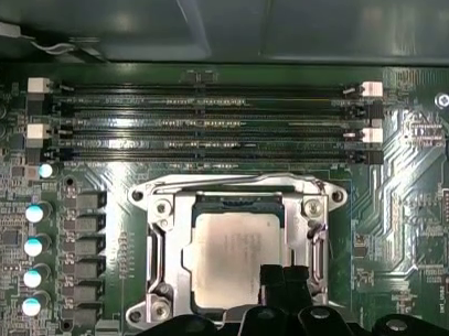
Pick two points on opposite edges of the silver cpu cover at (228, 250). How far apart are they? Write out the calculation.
Real size ≈ 8.2 cm
Edge pixels: (148, 251), (327, 249)
Size in pixels = √((327 - 148)² + (251 - 249)²) = 179 px
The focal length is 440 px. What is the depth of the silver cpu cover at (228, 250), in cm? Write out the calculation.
Depth = focal length × real size / size in pixels = 440 × 8.2 / 179 = 20.2 cm
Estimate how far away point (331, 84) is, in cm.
20.9
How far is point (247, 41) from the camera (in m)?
0.173
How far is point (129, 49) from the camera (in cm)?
20.0
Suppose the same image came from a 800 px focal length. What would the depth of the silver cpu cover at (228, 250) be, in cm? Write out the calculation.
Depth = focal length × real size / size in pixels = 800 × 8.2 / 179 = 36.6 cm
